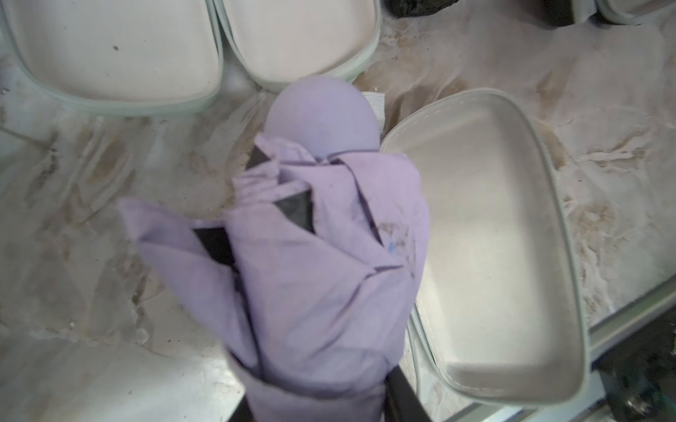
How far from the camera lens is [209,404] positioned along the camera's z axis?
0.470 ft

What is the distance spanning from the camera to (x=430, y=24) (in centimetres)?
18.5

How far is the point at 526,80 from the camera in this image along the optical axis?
0.20 m

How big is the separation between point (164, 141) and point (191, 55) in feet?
0.17

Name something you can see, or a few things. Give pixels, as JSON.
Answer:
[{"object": "lilac umbrella", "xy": [321, 255]}]

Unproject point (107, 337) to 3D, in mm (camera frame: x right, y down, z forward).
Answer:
(-128, 62, 134)

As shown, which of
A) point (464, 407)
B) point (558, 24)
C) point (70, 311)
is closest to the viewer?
point (70, 311)

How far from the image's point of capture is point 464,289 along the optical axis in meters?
0.16

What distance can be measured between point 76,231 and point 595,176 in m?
0.40

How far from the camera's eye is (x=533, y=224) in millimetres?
143

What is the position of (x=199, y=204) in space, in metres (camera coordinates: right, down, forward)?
(-0.083, -0.009, 0.147)

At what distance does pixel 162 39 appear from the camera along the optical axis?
0.14 meters

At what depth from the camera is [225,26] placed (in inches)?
5.57

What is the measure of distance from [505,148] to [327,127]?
12.5 centimetres

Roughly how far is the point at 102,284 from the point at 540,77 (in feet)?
1.16

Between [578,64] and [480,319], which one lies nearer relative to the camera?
[480,319]

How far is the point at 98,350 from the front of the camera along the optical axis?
0.437 feet

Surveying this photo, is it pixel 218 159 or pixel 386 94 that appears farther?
pixel 386 94
